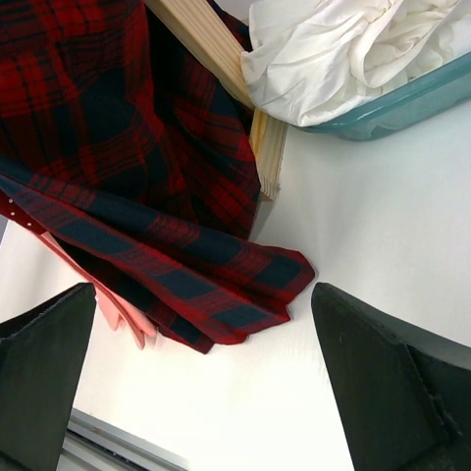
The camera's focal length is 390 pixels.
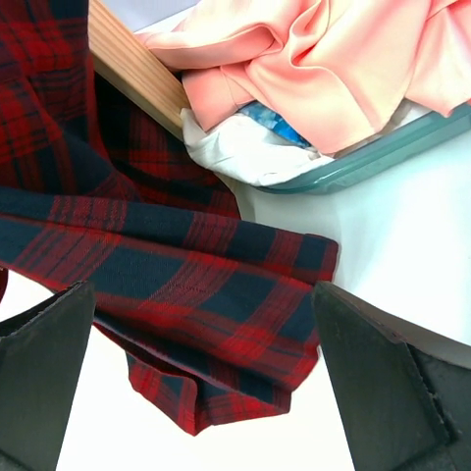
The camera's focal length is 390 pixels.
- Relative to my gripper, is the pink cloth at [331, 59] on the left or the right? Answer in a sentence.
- Relative to the gripper, the pink cloth at [331, 59] is on the right.
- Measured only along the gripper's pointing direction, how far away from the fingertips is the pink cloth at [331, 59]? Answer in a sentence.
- The axial distance from the jaws to the pink cloth at [331, 59] is 217 millimeters.
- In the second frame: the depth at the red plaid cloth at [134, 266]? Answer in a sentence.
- Relative to the camera, the red plaid cloth at [134, 266] sits at a depth of 206 millimeters.
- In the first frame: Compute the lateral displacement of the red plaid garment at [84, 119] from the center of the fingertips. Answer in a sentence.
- Taken left-right from the claw, the red plaid garment at [84, 119] is located 82 millimeters to the left.
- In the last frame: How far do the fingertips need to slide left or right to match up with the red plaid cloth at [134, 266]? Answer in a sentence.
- The TCP must translate sideways to align with the red plaid cloth at [134, 266], by 37 millimeters to the left.
